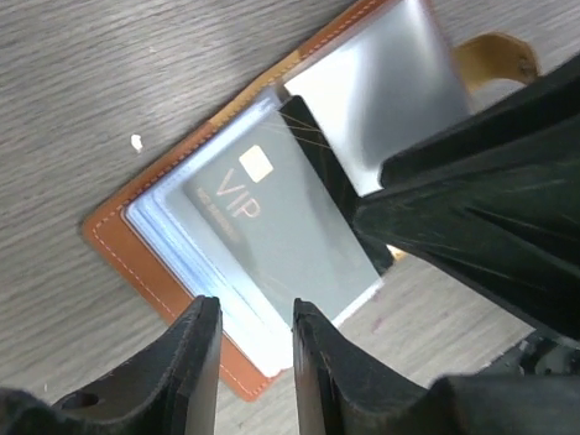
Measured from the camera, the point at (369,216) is seventeen centimetres away.
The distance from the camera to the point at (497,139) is sixteen centimetres.
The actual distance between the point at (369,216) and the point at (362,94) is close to five centimetres.
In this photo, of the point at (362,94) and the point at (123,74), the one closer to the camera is the point at (123,74).
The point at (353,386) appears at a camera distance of eight centimetres.
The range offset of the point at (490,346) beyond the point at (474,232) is twelve centimetres.
